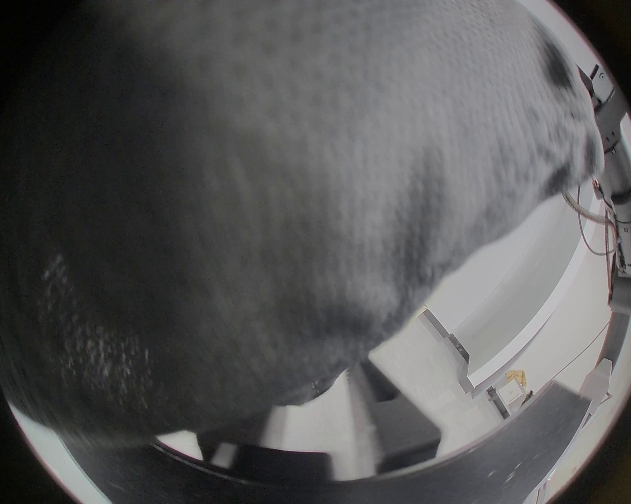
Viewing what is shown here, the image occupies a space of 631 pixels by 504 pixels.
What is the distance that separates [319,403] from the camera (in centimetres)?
40.4
